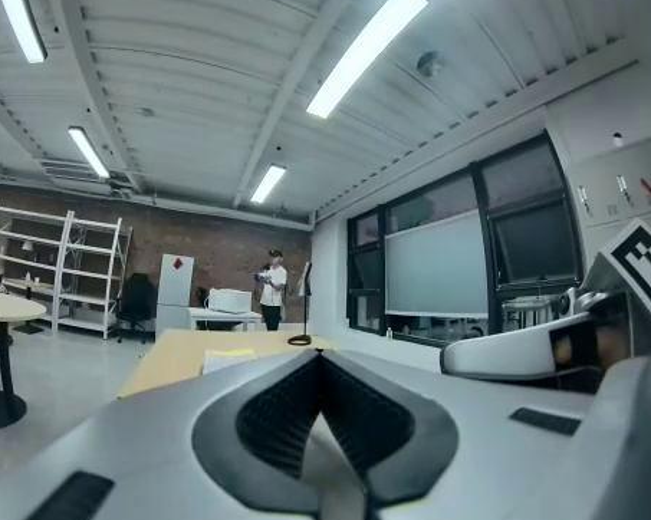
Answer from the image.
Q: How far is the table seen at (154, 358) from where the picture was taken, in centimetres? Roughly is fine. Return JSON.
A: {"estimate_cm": 72}
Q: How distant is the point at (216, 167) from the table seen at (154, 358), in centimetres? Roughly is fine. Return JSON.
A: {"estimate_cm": 312}
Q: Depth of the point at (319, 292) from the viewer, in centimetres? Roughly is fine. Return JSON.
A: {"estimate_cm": 462}
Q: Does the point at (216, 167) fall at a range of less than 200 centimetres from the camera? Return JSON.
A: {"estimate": false}
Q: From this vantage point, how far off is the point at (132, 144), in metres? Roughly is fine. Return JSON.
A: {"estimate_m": 2.20}
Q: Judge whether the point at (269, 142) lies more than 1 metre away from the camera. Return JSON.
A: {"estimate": true}
